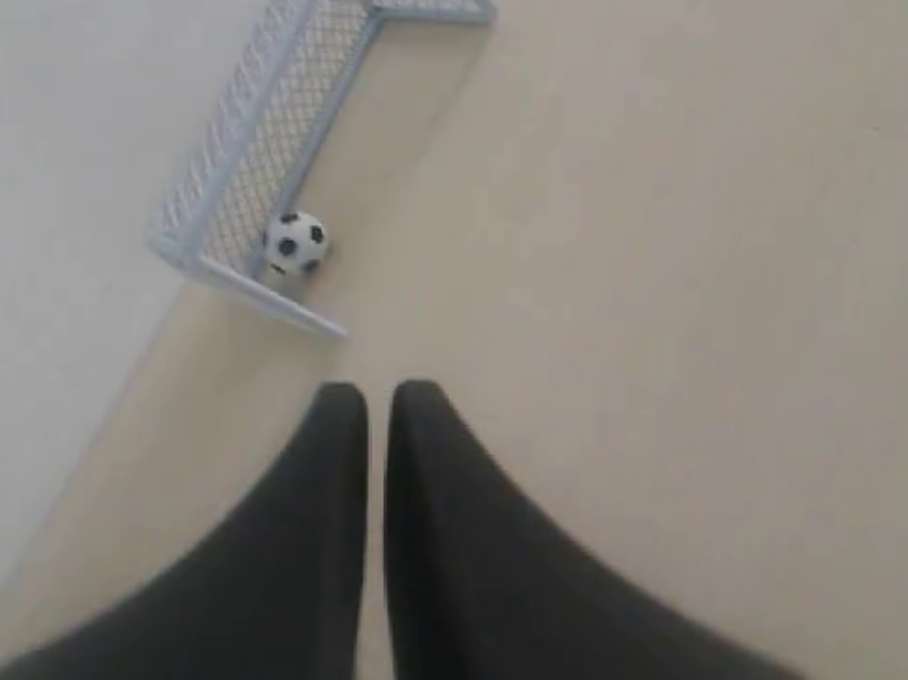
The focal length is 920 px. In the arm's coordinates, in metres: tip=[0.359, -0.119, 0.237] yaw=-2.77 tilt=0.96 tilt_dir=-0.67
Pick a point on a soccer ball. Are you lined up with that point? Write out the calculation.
Soccer ball: at (297, 241)
Where the gripper would land if lowered straight down: (834, 607)
Offset right in the image: about -0.239 m
Offset up in the image: about 0.195 m
Image right, in the arm's axes = (cos(yaw), sin(yaw)) = (cos(-2.77), sin(-2.77)) = (-0.932, -0.363)
Image up, in the arm's axes = (-sin(yaw), cos(yaw)) = (0.363, -0.932)
Move = offset right * image right + offset up * image up = -0.239 * (-0.932, -0.363) + 0.195 * (0.363, -0.932) = (0.294, -0.095) m
Goal = tip + move = (0.359, -0.119) + (0.294, -0.095) = (0.653, -0.214) m
Distance to move = sqrt(0.294^2 + (-0.095)^2) = 0.309 m
Lined up (within 0.02 m)? 0.309 >= 0.02, so no
